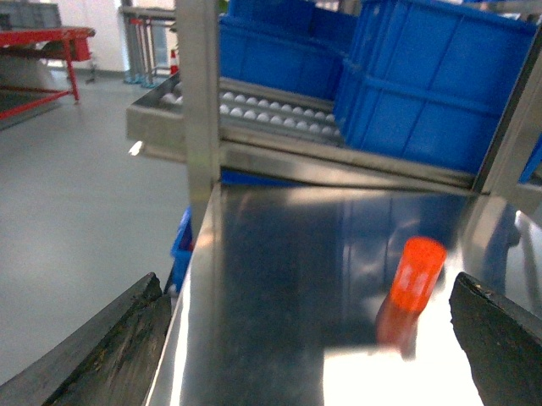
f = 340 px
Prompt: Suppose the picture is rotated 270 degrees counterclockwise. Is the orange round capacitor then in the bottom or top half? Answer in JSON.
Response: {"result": "bottom"}

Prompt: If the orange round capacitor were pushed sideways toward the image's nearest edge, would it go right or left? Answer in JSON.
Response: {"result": "right"}

